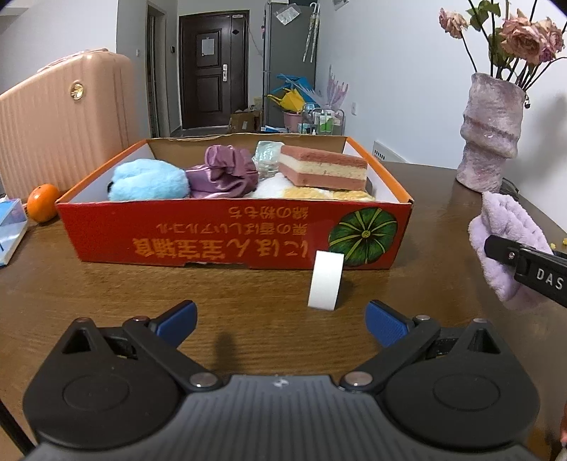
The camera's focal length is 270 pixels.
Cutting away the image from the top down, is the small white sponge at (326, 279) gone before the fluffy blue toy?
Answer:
no
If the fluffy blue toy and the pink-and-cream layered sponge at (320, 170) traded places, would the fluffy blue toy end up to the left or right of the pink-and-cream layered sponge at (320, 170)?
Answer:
right
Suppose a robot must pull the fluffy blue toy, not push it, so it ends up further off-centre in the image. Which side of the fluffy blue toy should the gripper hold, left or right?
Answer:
left
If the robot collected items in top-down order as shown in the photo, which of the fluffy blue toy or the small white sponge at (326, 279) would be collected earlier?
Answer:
the fluffy blue toy
